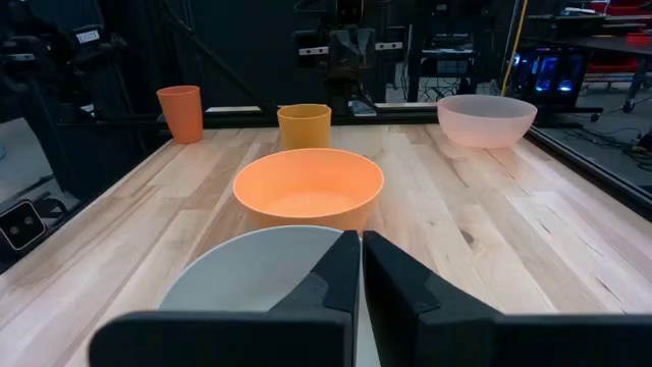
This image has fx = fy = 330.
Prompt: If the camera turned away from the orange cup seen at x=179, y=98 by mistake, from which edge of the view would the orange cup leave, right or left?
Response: left

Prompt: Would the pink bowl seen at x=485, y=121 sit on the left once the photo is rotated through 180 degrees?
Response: yes

